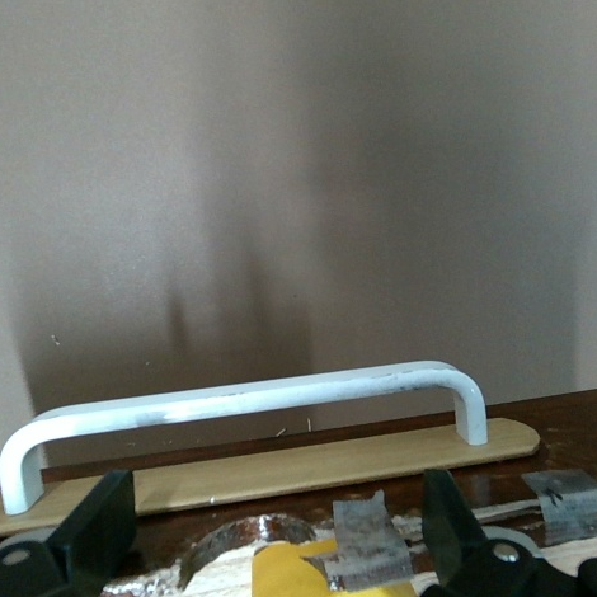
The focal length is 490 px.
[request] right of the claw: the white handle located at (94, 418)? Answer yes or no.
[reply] no
